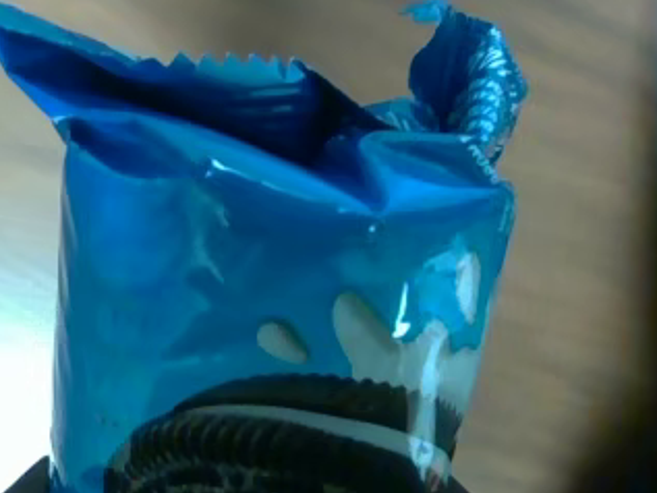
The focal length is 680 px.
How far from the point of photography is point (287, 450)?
67 mm

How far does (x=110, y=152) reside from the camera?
65 millimetres

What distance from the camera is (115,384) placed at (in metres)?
0.068

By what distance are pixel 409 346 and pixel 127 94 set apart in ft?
0.132

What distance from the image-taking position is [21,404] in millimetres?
201

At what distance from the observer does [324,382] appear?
68mm

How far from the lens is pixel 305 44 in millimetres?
208

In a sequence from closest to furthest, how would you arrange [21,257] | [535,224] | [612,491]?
[21,257], [535,224], [612,491]

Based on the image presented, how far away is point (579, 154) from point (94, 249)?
20.0 centimetres

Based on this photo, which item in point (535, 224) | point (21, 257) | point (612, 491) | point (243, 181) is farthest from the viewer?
point (612, 491)

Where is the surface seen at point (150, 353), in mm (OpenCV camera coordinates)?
(-18, 11, 67)

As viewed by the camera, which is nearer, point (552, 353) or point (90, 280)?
point (90, 280)

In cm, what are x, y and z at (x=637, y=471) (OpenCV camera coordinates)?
(10.9, 8.1, 25.7)

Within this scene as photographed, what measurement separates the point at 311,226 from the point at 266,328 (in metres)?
0.011

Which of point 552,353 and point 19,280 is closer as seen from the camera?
point 19,280

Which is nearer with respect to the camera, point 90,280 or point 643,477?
point 90,280

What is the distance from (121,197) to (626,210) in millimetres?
214

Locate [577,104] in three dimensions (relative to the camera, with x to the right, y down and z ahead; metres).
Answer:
(0.079, -0.046, 0.232)

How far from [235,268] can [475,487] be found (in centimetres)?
20.4

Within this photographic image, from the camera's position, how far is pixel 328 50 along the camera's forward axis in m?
0.210

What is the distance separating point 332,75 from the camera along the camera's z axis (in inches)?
8.32

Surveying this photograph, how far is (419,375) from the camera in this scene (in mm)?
70
